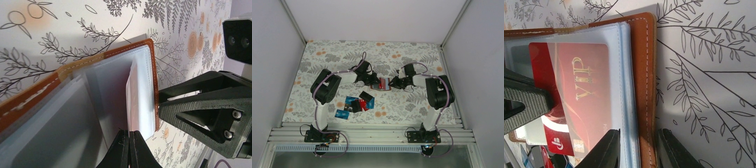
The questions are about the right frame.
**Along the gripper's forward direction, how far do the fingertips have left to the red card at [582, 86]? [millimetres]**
Something like 24 mm.

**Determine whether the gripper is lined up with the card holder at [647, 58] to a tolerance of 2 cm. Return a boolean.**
False

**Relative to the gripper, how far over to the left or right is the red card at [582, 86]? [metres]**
From here, 0.037 m left.

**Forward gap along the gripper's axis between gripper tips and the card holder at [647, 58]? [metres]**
Estimated 0.013 m.

